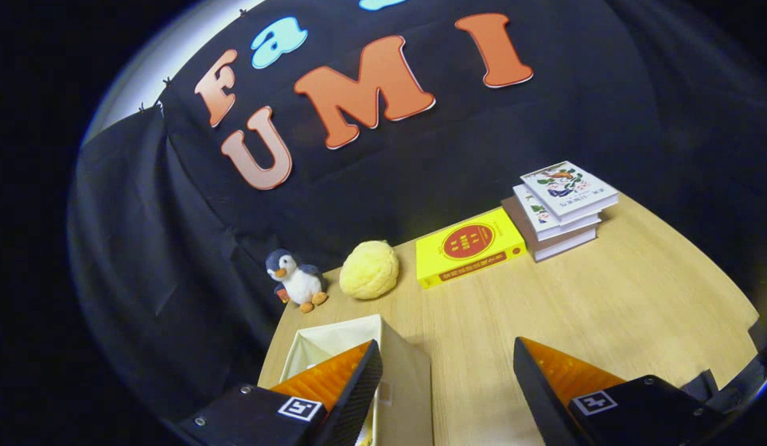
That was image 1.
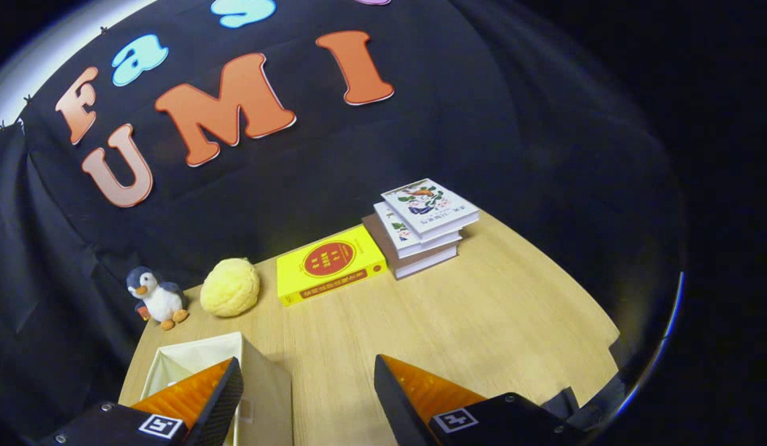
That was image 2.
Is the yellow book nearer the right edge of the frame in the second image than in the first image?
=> no
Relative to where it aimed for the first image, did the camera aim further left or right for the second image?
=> right
